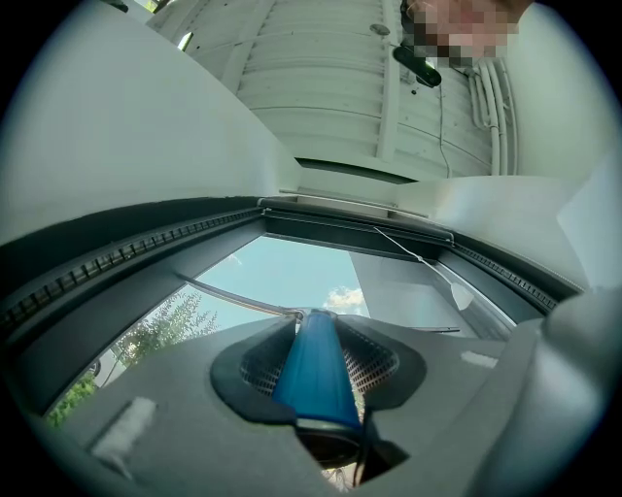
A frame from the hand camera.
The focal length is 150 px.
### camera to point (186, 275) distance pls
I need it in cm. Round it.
18

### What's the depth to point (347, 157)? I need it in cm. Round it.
108

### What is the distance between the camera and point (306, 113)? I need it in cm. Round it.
114

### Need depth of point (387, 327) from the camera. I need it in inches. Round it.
3

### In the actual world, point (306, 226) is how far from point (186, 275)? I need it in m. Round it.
0.32

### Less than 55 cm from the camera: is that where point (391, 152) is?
No

